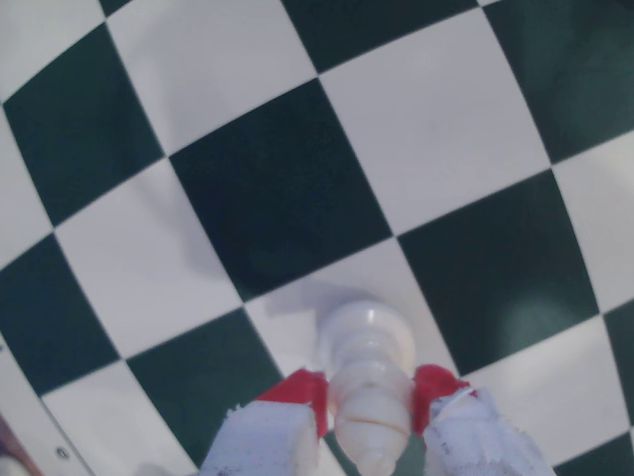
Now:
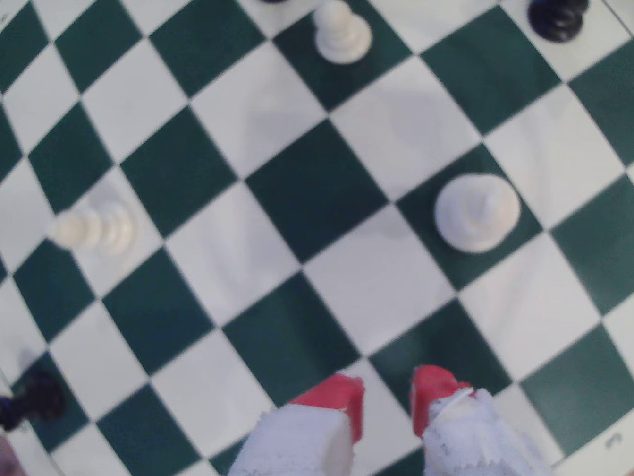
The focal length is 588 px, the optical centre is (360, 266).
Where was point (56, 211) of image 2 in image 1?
[243, 282]
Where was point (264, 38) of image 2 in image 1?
out of view
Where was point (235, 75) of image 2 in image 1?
[630, 149]
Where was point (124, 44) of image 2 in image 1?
[432, 3]
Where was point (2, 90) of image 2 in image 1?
[106, 6]
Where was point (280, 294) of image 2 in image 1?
[596, 450]
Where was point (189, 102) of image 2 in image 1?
[553, 168]
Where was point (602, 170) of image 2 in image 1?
out of view
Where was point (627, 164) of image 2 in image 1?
out of view
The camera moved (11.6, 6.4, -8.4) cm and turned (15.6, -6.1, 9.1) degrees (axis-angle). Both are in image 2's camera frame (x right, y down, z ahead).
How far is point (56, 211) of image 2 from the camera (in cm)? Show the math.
In image 1: (243, 282)
Lens distortion: too large to triangulate
Depth: about 20.9 cm
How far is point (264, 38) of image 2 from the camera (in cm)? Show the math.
In image 1: out of view, so can't triangulate
Depth: about 19.5 cm
